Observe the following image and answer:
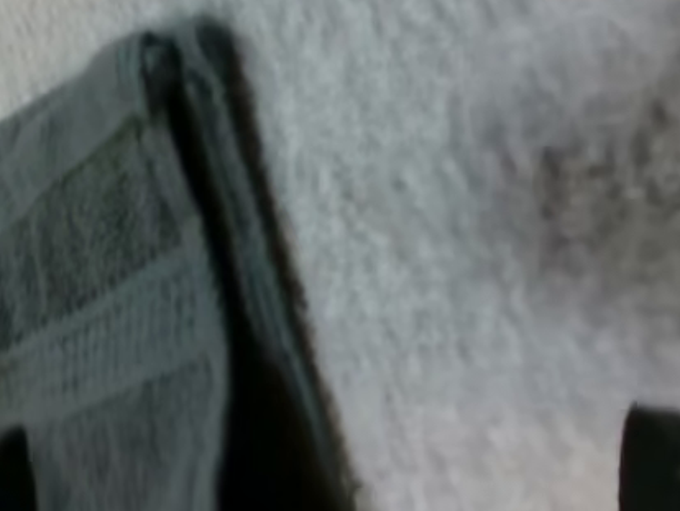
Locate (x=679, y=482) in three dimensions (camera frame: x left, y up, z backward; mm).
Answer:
(-31, -20, -93)

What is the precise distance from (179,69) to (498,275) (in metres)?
0.088

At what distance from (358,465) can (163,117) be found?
8.4 centimetres

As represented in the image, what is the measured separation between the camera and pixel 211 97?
21.0 centimetres

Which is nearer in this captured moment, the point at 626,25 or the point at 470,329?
the point at 626,25

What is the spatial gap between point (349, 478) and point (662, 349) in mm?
79

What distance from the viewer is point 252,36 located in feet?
0.668

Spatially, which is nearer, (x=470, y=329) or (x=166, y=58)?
(x=470, y=329)

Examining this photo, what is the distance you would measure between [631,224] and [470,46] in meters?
0.039

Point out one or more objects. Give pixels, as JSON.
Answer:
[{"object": "folded towel", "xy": [56, 308]}]

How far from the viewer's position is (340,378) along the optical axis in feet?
0.665

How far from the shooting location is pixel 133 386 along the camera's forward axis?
0.235 metres

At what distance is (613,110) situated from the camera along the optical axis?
148 millimetres

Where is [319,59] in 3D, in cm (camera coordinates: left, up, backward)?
(0.4, 3.7, -19.0)

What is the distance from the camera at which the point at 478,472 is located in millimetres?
180

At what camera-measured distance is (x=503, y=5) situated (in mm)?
159

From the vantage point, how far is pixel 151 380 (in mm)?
229

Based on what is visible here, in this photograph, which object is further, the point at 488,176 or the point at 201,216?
the point at 201,216
